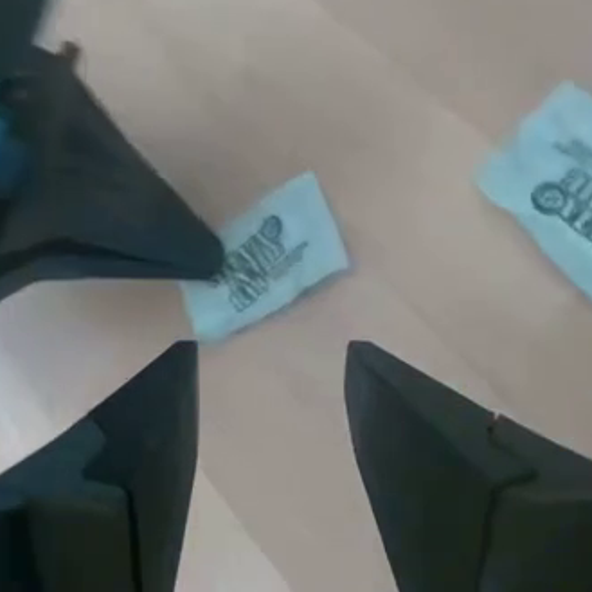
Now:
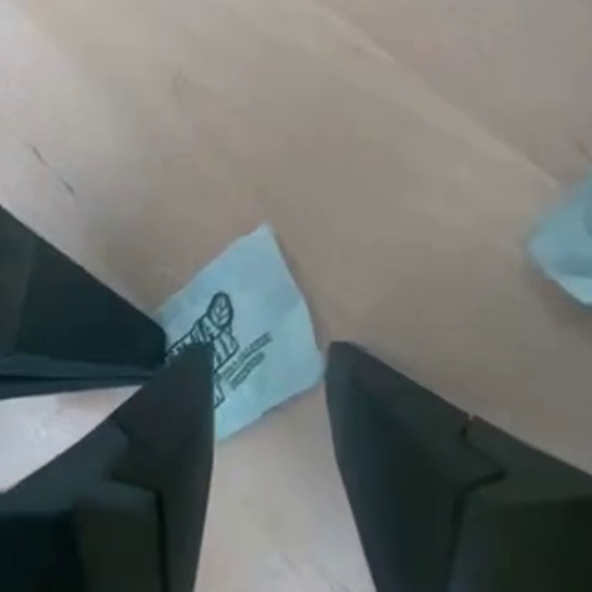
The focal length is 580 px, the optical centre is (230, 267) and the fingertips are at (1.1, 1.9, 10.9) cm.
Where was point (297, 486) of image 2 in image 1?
[319, 354]
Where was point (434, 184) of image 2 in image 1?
[419, 142]
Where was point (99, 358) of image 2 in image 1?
[178, 260]
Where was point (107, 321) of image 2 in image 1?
[187, 236]
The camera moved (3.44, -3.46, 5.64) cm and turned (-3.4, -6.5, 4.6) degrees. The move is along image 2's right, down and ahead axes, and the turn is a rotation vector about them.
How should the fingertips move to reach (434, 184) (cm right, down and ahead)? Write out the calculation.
In image 1: (419, 142)
Lens distortion: small
Without the rotation = (419, 142) rotated by (3.4, 6.5, -4.6) degrees = (486, 80)
Disparity in y = 80 − 184 = -104 px
Pixels from centre = 80 − 267 = -187 px
Depth = (focal length × move down − pixels from centre × move ahead) ÷ disparity = (580 × (-3.46) − (-187) × 5.64) ÷ (-104) = (-2006.8 − (-1054.68)) ÷ (-104) = -952.12 ÷ (-104) = 9.2 cm
Right of the camera = (x − centre x) × depth ÷ focal length = (434 − 230) × 9.2 ÷ 580 = 3.2 cm
Down from the camera = (y − centre y) × depth ÷ focal length = (184 − 267) × 9.2 ÷ 580 = -1.3 cm
From the fingertips = (right, down, depth) − fingertips = (3.2, -1.3, 9.2) − (1.1, 1.9, 10.9) = (2.1, -3.2, -1.7) cm
Between the fingers? no
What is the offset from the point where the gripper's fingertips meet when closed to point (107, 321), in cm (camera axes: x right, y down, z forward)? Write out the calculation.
In image 1: (187, 236)
Lens distortion: small
Without the rotation = (187, 236) rotated by (3.4, 6.5, -4.6) degrees = (249, 202)
Disparity in x = 249 − 107 = 142 px
Pixels from centre = 249 − 230 = 19 px
Depth = (focal length × move right − pixels from centre × move ahead) ÷ disparity = (580 × 3.44 − 19 × 5.64) ÷ 142 = (1995.2 − 107.16) ÷ 142 = 1888.04 ÷ 142 = 13.3 cm
Right of the camera = (x − centre x) × depth ÷ focal length = (107 − 230) × 13.3 ÷ 580 = -2.8 cm
Down from the camera = (y − centre y) × depth ÷ focal length = (321 − 267) × 13.3 ÷ 580 = 1.2 cm
From the fingertips = (right, down, depth) − fingertips = (-2.8, 1.2, 13.3) − (1.1, 1.9, 10.9) = (-3.9, -0.7, 2.4) cm
Between the fingers? no
